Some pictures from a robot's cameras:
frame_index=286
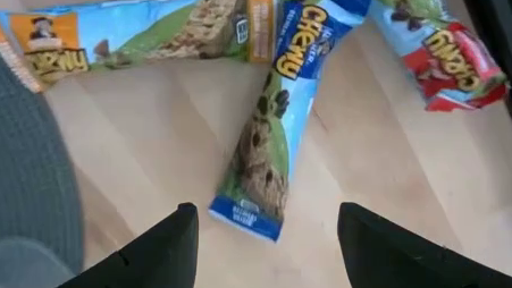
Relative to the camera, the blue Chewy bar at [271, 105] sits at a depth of 17 centimetres.
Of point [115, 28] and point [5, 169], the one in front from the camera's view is point [115, 28].
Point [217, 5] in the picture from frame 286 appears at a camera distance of 16 centimetres.
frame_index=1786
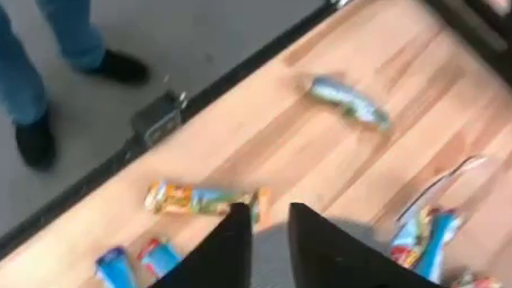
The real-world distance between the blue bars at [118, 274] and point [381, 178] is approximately 32 centimetres.
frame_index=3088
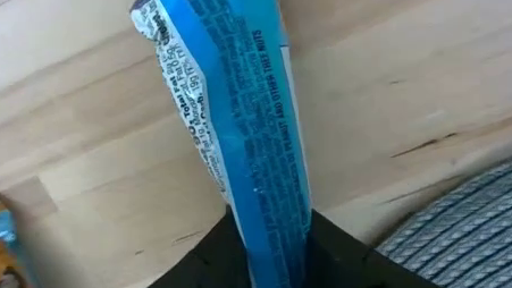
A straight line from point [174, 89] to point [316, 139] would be 4 centimetres long.
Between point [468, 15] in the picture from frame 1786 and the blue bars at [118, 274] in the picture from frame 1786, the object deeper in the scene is point [468, 15] in the picture from frame 1786.
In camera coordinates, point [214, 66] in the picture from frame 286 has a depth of 19 centimetres.
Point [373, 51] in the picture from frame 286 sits 19 centimetres from the camera.
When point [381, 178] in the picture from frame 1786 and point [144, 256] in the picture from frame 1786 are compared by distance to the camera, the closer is point [144, 256] in the picture from frame 1786.
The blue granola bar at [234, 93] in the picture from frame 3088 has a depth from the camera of 8 centimetres.
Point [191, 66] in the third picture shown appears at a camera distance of 8 centimetres.
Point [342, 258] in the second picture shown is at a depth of 7 centimetres.
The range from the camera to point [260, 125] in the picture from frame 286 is 17 centimetres.
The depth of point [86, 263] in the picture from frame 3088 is 11 centimetres.
